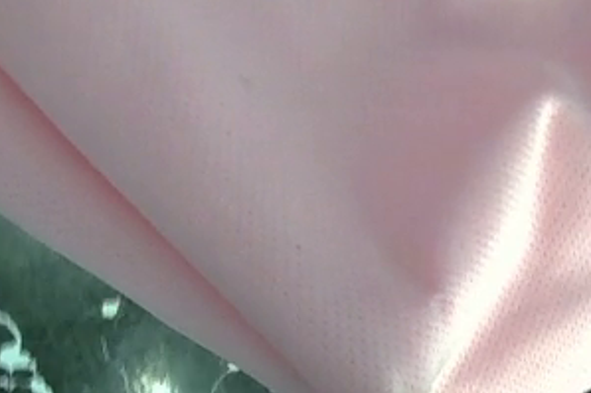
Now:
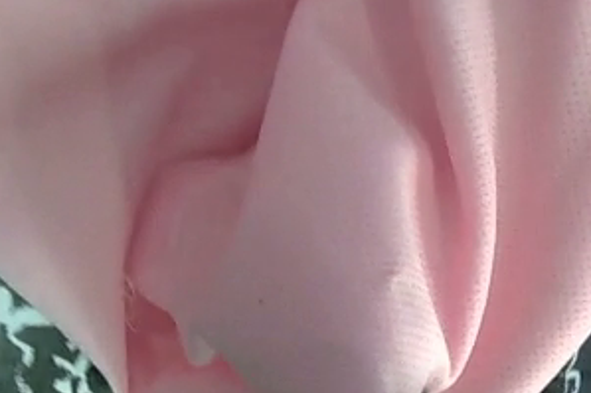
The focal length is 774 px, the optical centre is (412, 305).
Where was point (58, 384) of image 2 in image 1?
out of view
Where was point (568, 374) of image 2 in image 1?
out of view
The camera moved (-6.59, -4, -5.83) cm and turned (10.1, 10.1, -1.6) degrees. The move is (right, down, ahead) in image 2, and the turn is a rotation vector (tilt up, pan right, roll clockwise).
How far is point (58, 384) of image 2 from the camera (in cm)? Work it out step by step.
Same point in image 1: out of view, so can't triangulate
Depth ≈ 20.2 cm
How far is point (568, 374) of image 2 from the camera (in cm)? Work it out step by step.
Same point in image 1: out of view, so can't triangulate
Depth ≈ 45.0 cm
